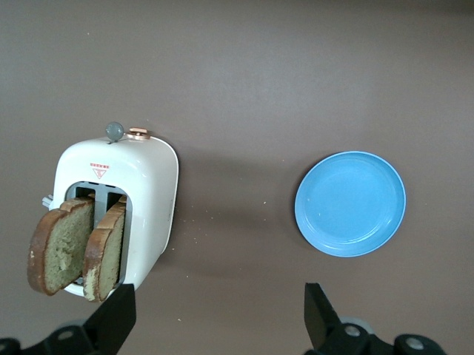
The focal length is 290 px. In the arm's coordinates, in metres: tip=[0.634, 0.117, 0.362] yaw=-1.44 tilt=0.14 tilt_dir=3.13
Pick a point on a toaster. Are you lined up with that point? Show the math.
Toaster: at (132, 164)
Where the gripper would land: (237, 168)
Offset right in the picture ~ -0.127 m
Offset up in the picture ~ 0.039 m
Picture right, in the arm's axes = (cos(yaw), sin(yaw)) = (cos(-1.44), sin(-1.44)) = (0.130, -0.991)
Picture up, in the arm's axes = (-sin(yaw), cos(yaw)) = (0.991, 0.130)
Move = offset right * picture right + offset up * picture up = -0.127 * (0.130, -0.991) + 0.039 * (0.991, 0.130) = (0.022, 0.131) m
New position = tip + move = (0.634, 0.117) + (0.022, 0.131) = (0.656, 0.248) m
Distance to move = sqrt(0.022**2 + 0.131**2) = 0.133 m
Lined up (within 0.02 m)? 0.133 >= 0.02, so no
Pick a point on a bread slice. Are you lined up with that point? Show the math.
Bread slice: at (63, 231)
Where the gripper would land: (237, 168)
Offset right in the picture ~ -0.198 m
Offset up in the picture ~ -0.029 m
Picture right, in the arm's axes = (cos(yaw), sin(yaw)) = (cos(-1.44), sin(-1.44)) = (0.130, -0.991)
Picture up, in the arm's axes = (-sin(yaw), cos(yaw)) = (0.991, 0.130)
Move = offset right * picture right + offset up * picture up = -0.198 * (0.130, -0.991) + (-0.029) * (0.991, 0.130) = (-0.054, 0.192) m
New position = tip + move = (0.634, 0.117) + (-0.054, 0.192) = (0.580, 0.309) m
Distance to move = sqrt((-0.054)**2 + 0.192**2) = 0.199 m
Lined up (within 0.02 m)? 0.199 >= 0.02, so no
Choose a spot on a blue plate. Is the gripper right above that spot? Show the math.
Blue plate: at (351, 197)
Where the gripper would land: (237, 168)
Offset right in the picture ~ 0.209 m
Offset up in the picture ~ -0.059 m
Picture right, in the arm's axes = (cos(yaw), sin(yaw)) = (cos(-1.44), sin(-1.44)) = (0.130, -0.991)
Picture up, in the arm's axes = (-sin(yaw), cos(yaw)) = (0.991, 0.130)
Move = offset right * picture right + offset up * picture up = 0.209 * (0.130, -0.991) + (-0.059) * (0.991, 0.130) = (-0.031, -0.215) m
New position = tip + move = (0.634, 0.117) + (-0.031, -0.215) = (0.603, -0.098) m
Distance to move = sqrt((-0.031)**2 + (-0.215)**2) = 0.217 m
Lined up (within 0.02 m)? 0.217 >= 0.02, so no
